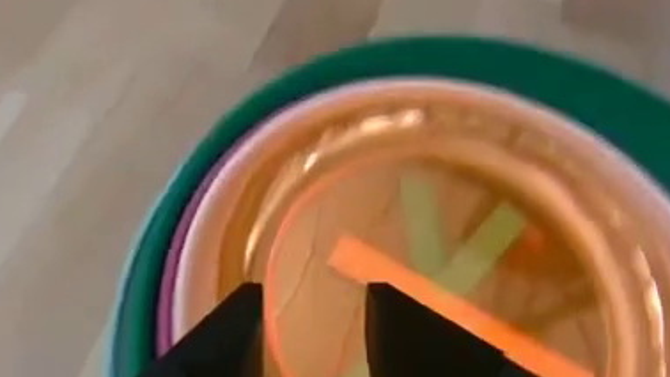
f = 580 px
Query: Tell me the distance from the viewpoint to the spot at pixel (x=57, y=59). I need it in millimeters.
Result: 250 millimeters.
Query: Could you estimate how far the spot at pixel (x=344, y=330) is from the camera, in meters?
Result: 0.187 meters.
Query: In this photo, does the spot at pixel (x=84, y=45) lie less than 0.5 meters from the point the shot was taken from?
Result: Yes.
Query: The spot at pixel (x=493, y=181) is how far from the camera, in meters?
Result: 0.230 meters.
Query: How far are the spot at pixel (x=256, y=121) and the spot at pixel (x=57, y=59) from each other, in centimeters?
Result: 11.3 centimeters.
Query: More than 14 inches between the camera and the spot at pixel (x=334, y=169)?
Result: No.
